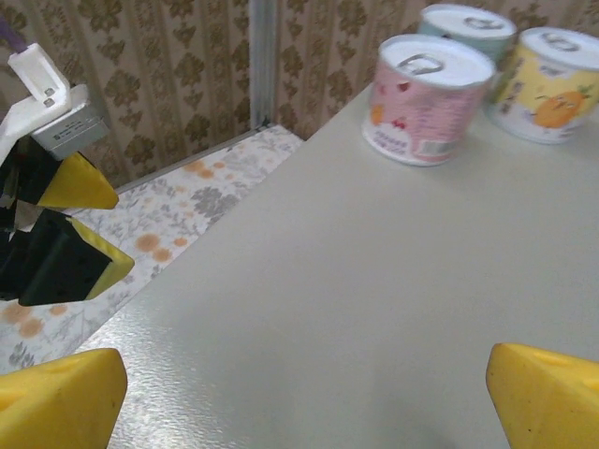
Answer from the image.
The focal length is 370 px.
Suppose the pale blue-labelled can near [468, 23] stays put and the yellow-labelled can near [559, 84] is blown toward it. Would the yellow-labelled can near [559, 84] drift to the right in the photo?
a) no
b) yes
a
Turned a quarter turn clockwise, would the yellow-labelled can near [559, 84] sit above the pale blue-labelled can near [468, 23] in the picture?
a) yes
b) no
b
